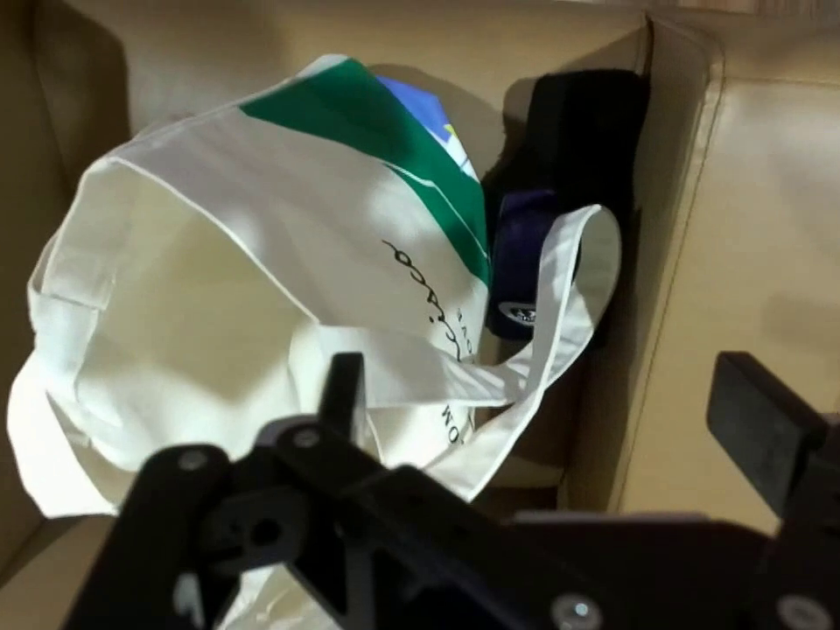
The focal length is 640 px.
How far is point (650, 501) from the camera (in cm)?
37.1
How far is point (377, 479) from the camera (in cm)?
9.7
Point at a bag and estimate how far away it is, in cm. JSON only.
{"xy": [267, 246], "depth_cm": 25.2}
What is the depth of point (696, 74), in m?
0.303
